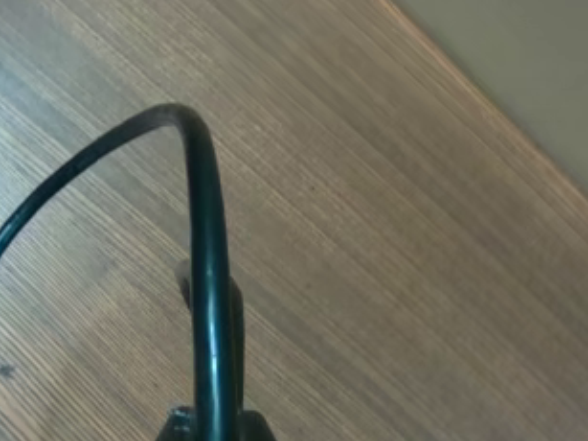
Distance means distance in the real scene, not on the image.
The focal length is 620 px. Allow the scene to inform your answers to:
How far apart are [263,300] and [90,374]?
108 mm

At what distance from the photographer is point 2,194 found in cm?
33.0

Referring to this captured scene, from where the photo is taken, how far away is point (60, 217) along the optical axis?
13.34 inches

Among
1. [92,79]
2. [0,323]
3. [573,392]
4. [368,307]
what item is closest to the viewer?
[0,323]

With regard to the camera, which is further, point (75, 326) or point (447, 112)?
point (447, 112)

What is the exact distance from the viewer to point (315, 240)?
393 millimetres

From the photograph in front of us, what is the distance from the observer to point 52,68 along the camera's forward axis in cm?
36.1

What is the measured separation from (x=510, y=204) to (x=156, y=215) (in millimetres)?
252

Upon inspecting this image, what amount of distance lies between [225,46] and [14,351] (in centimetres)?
23.1

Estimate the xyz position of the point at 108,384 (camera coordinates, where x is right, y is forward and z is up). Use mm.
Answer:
(-100, 324, -88)

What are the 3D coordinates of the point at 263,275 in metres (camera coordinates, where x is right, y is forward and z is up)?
(-0.019, 0.374, -0.033)

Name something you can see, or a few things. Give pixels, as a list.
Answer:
- black cable (219, 261)

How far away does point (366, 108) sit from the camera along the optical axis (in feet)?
1.431

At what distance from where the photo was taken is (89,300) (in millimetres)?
332

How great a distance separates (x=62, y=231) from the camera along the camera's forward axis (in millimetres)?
337

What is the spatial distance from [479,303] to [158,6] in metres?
0.287

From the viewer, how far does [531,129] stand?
1.564 ft

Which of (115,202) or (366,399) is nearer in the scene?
(115,202)
